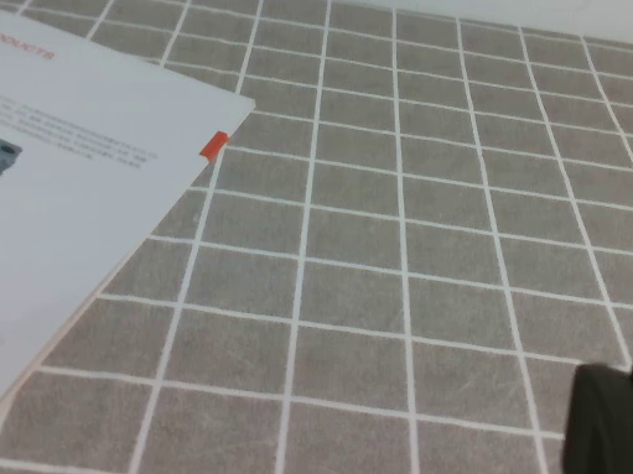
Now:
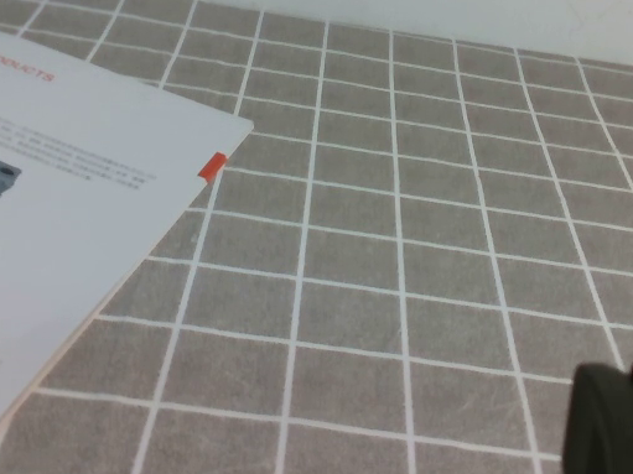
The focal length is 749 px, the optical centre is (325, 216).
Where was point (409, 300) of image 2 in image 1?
[411, 279]
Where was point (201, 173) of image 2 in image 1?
[202, 152]
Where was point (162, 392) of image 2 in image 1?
[165, 371]
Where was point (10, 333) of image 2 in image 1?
[12, 312]
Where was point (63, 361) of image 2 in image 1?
[66, 340]
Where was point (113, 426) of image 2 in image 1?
[116, 404]
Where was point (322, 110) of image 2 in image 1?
[324, 89]
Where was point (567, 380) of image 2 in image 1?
[570, 360]
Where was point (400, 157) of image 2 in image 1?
[403, 136]
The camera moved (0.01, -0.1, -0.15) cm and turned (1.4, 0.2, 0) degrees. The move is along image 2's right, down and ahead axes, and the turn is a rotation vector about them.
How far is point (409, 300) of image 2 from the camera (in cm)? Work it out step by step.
In image 1: (411, 279)
Lens distortion: small
Corrected for the turn = (411, 279) rotated by (-1.4, -0.2, 0) degrees = (409, 297)
Disparity in y = 297 − 300 = -3 px, too small to triangulate
Estimated depth ≈ 34.3 cm
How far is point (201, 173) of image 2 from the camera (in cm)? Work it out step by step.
In image 1: (202, 152)
Lens distortion: small
Corrected for the turn = (202, 152) rotated by (-1.4, -0.2, 0) degrees = (200, 170)
Disparity in y = 170 − 173 = -3 px, too small to triangulate
Estimated depth ≈ 39.1 cm
